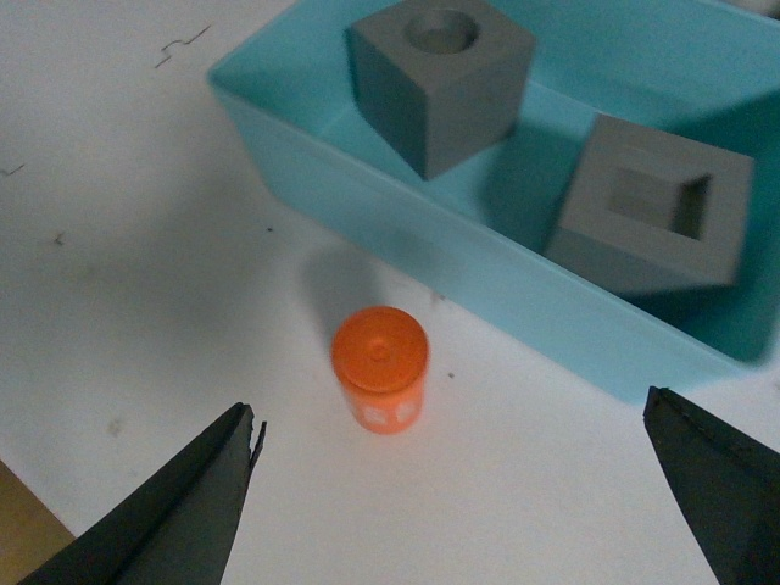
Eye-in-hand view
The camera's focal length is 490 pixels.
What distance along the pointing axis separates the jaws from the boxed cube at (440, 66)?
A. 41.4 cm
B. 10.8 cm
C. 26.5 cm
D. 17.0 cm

C.

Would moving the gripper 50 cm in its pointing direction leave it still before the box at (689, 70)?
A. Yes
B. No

B.

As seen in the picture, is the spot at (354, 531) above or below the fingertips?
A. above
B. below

B.

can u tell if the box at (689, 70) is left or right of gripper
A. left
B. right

B.

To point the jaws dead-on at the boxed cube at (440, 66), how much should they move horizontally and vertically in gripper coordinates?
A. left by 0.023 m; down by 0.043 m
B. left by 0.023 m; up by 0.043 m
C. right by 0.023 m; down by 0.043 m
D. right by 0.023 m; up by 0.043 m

D.

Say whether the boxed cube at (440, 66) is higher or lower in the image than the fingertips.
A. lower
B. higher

B.

